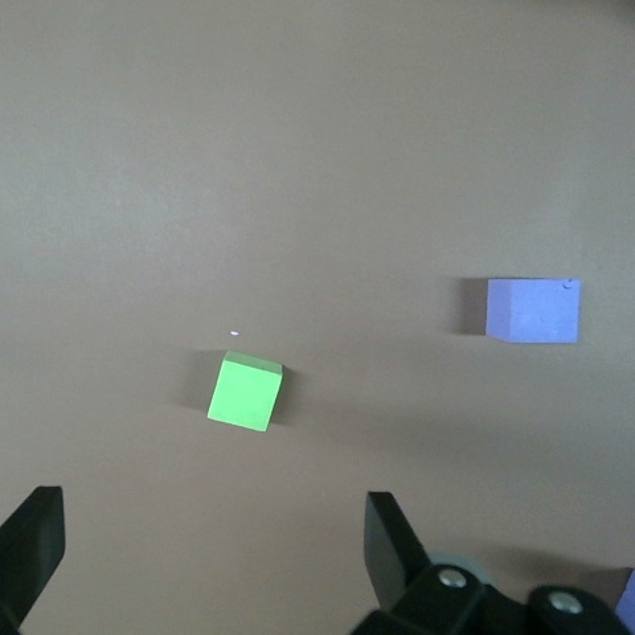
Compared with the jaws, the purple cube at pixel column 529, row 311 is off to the right.
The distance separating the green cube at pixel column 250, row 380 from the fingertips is 33.5 centimetres.
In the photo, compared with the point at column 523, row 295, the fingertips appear lower.
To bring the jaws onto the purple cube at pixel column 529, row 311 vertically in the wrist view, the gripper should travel 4.5 centimetres up.
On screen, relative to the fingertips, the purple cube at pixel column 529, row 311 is higher.
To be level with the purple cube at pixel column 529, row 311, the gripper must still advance 31.9 centimetres.
